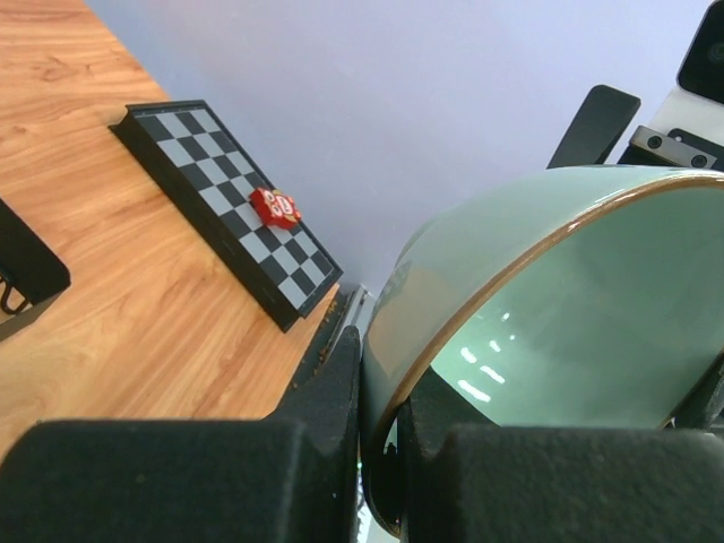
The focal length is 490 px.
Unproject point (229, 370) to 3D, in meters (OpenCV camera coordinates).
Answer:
(-0.137, 0.102, 0.509)

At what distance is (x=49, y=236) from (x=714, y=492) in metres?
0.503

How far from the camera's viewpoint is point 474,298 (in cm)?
8.3

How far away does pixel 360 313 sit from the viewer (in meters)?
0.784

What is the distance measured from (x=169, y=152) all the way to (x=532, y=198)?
55.1 cm

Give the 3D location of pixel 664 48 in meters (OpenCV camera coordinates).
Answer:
(0.391, -0.289, 0.611)

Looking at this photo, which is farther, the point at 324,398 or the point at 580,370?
the point at 580,370

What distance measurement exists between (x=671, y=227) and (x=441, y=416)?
0.089m

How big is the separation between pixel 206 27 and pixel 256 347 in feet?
1.540

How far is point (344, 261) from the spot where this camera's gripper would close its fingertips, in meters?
0.670

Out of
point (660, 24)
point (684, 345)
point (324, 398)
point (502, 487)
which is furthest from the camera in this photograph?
point (660, 24)

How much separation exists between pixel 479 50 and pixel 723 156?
0.519 m

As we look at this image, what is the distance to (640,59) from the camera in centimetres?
62.1

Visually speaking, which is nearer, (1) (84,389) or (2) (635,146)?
(2) (635,146)

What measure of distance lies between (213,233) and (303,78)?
280 mm

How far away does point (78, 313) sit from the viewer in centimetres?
41.6

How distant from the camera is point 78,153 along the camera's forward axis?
0.515 metres

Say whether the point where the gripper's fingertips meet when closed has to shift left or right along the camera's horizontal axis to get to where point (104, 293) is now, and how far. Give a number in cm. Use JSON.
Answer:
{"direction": "left", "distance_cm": 23.7}

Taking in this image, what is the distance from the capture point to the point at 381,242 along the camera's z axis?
791mm

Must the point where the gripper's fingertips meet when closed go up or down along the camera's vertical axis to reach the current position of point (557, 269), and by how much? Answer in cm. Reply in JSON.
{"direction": "up", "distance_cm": 2.1}

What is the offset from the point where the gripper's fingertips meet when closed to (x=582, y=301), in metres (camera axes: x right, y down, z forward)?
(0.065, -0.010, 0.005)

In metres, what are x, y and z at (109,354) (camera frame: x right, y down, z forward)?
(-0.212, 0.070, 0.417)

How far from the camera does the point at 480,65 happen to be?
2.160 ft

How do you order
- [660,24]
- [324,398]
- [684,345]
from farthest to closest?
[660,24] → [684,345] → [324,398]

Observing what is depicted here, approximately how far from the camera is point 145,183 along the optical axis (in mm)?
568

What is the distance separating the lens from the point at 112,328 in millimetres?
433

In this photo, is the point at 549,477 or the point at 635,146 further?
the point at 635,146
